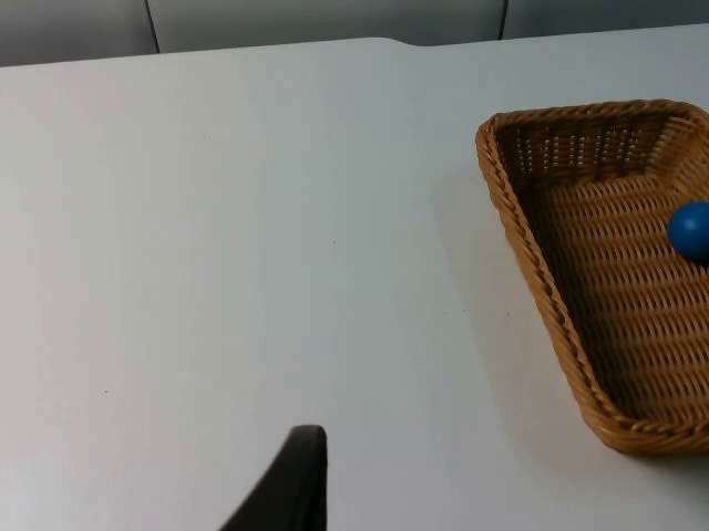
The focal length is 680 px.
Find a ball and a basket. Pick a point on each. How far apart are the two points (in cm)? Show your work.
Ball: at (690, 230), depth ≈ 50.2 cm
Basket: at (598, 276), depth ≈ 51.2 cm
Difference across the image ≈ 7.1 cm
Depth difference = 51.2 - 50.2 = 1.0 cm
Straight-line distance = √(difference across the image² + depth difference²) = √(7.1² + 1.0²) = 7.2 cm
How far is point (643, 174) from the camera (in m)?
0.586
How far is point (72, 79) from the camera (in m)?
0.705
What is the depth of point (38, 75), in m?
0.711
